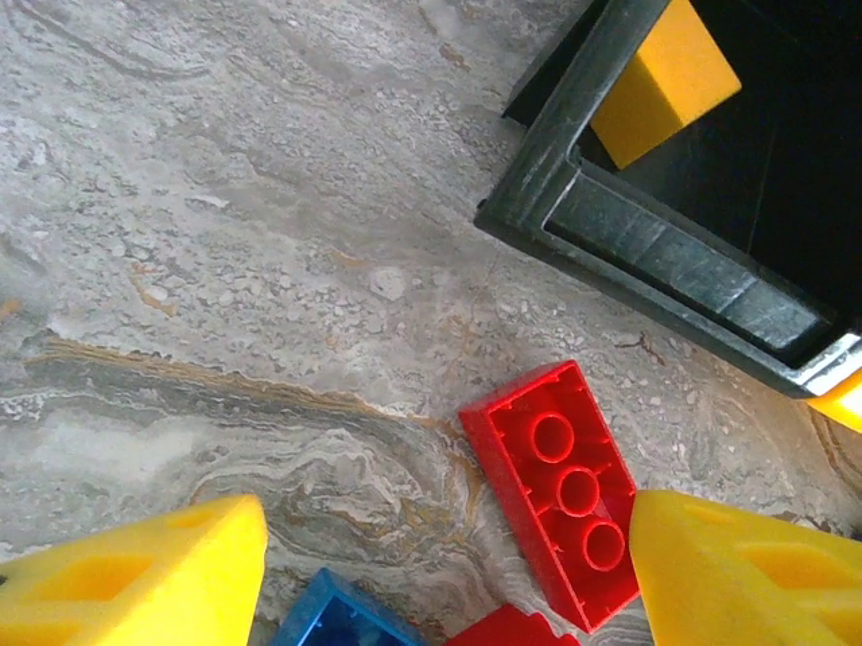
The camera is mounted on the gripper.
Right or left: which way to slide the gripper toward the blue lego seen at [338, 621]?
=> Left
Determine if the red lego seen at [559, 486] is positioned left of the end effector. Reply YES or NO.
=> NO
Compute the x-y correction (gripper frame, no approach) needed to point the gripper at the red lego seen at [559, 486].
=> 3.1cm right and 2.7cm down
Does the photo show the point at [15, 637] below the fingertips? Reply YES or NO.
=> YES
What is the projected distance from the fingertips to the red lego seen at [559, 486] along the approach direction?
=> ~3.9cm
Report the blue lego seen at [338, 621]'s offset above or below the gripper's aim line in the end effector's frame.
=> 4.5cm down
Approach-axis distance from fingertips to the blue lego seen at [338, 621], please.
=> ~1.2cm
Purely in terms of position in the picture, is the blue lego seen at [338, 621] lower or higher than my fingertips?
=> Lower
